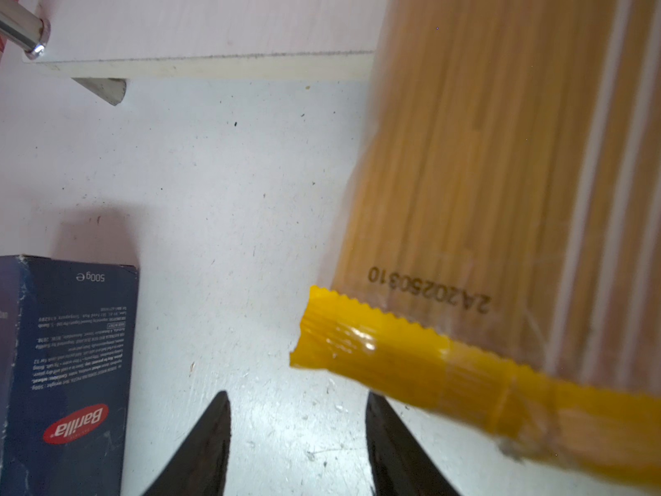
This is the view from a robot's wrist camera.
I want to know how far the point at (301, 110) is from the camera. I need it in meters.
0.19m.
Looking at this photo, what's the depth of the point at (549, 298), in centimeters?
6cm.
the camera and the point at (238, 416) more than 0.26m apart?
No.
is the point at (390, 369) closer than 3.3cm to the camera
No.
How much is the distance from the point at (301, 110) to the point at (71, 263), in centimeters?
18cm.
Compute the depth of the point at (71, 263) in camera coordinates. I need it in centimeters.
16cm.
